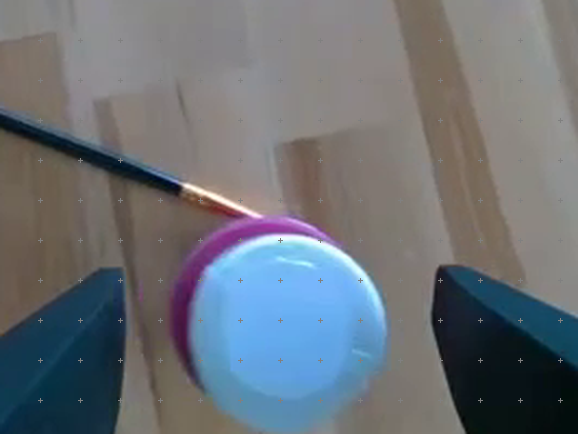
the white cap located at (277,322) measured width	2.6 cm
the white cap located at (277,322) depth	9.4 cm
